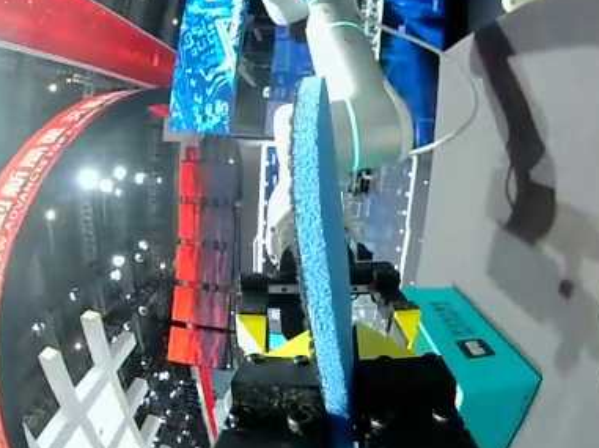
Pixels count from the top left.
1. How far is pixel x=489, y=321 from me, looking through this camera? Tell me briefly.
Somewhere near 54 cm.
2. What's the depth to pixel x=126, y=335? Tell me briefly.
Depth: 540 cm.
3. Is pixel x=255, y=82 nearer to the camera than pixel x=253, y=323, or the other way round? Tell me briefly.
Pixel x=253, y=323 is nearer the lens.
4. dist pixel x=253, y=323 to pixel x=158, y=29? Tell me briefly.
I'd say 674 cm.
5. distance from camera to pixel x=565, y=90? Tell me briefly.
I'd estimate 33 cm.
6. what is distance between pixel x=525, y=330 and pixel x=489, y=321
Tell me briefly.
Approximately 12 cm.
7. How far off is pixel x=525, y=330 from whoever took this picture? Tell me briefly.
42 cm.
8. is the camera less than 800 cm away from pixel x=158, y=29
yep
